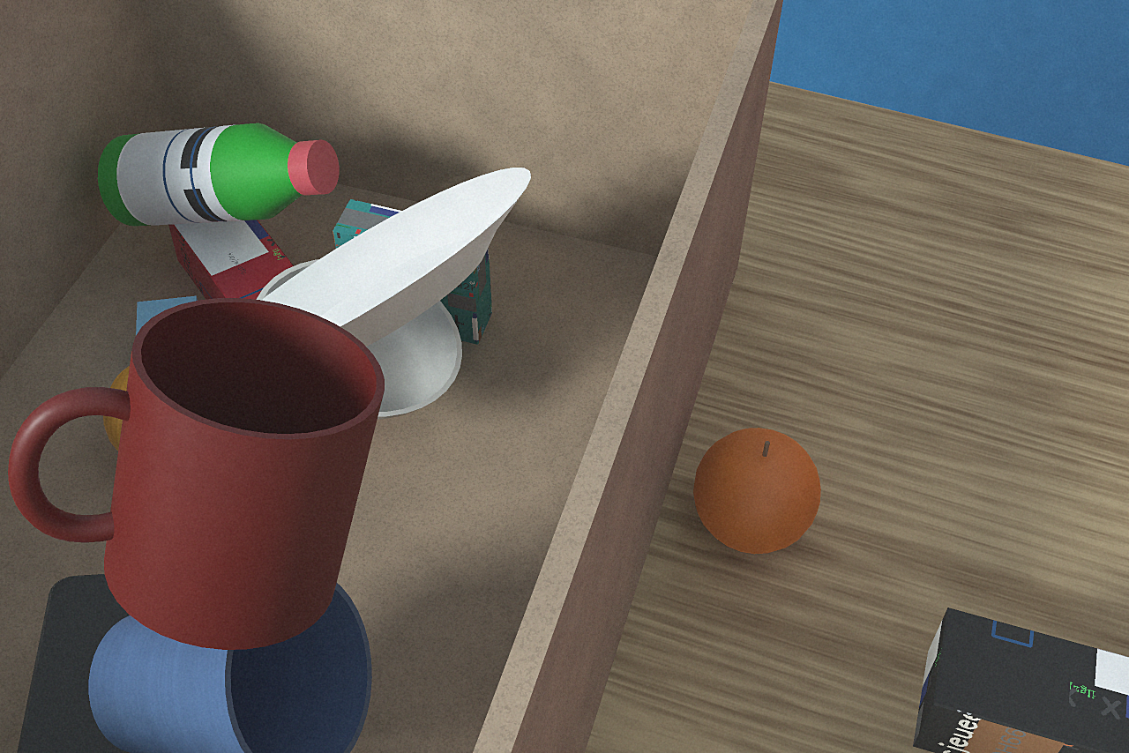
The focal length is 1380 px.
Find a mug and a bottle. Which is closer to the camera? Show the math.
Mug: at (215, 490), depth ≈ 46.1 cm
Bottle: at (211, 175), depth ≈ 76.7 cm
Depths: 46.1 < 76.7
Answer: mug
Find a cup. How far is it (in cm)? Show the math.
Pixel: (268, 689)
Endpoints: (91, 667), (370, 667)
Span in the image = 370 − 91 = 279 px
Real span ≈ 11.4 cm
Depth = focal length × real span / span in the image = 1380 × 11.4 / 279 = 56.4 cm
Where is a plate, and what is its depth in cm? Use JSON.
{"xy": [406, 258], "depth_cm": 72.2}
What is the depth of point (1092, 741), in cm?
55.8
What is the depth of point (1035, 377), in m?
0.83
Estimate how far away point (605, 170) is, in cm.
84.3
